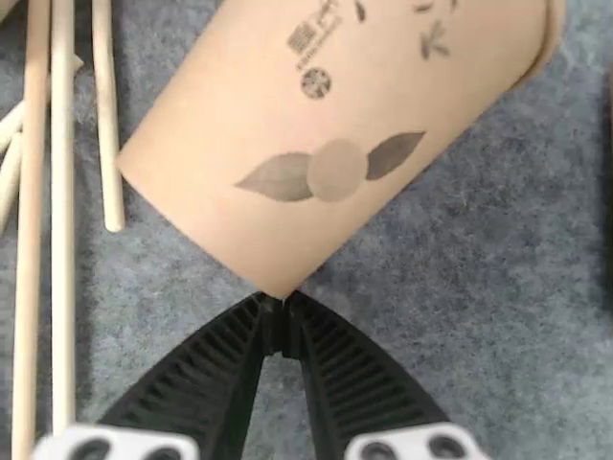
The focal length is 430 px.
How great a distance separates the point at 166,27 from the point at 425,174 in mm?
98

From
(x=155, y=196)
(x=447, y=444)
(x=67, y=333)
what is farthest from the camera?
(x=67, y=333)

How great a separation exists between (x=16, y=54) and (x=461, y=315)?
16.5cm

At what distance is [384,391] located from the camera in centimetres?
8.8

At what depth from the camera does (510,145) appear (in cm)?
14.7

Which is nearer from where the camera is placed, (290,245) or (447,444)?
(447,444)

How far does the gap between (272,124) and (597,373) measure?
13.5 centimetres

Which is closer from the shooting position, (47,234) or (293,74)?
(293,74)

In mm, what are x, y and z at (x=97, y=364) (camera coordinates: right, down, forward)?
(-62, 42, 133)

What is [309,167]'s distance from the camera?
90 mm

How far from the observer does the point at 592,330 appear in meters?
0.14

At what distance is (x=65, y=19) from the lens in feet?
0.41

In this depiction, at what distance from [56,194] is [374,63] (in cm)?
9.7

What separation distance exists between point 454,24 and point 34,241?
123mm

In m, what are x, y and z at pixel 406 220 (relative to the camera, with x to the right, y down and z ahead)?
(0.034, -0.001, 0.142)

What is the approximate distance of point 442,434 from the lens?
0.248 ft

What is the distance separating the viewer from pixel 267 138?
8.8cm

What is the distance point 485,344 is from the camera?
5.53 inches

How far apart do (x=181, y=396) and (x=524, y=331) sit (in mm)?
111

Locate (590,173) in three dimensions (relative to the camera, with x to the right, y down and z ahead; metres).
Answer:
(0.098, -0.017, 0.148)

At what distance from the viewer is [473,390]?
0.456 ft

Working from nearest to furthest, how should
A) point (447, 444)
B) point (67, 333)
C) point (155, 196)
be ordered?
1. point (447, 444)
2. point (155, 196)
3. point (67, 333)

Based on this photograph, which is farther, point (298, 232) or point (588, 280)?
point (588, 280)
